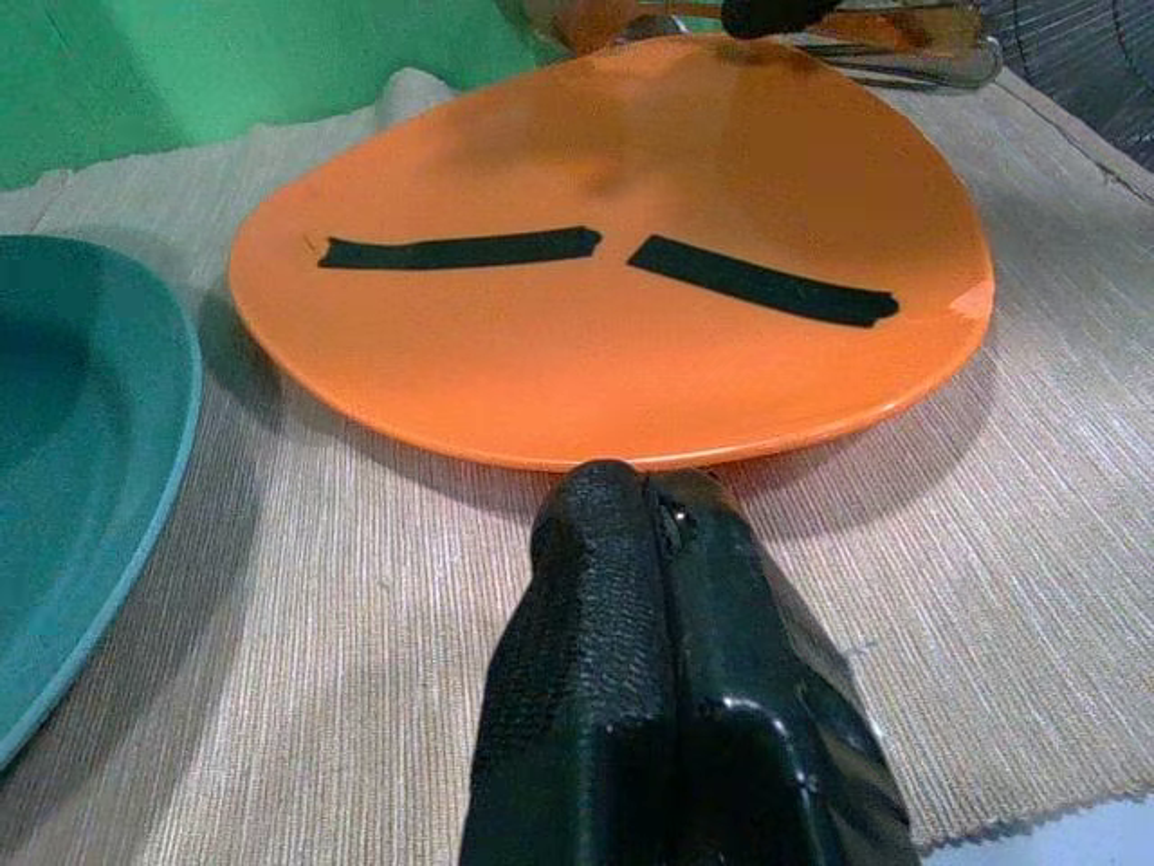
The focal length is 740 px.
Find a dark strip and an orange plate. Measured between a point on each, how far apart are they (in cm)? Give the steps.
Dark strip: at (787, 293), depth ≈ 20.6 cm
Orange plate: at (399, 334), depth ≈ 20.9 cm
Offset across the image ≈ 11.0 cm
Depth offset = 20.9 - 20.6 = 0.3 cm
Distance = √(offset across the image² + depth offset²) = √(11.0² + 0.3²) = 11.0 cm
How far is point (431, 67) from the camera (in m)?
0.321
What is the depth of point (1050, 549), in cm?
15.1
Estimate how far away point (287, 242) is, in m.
0.240
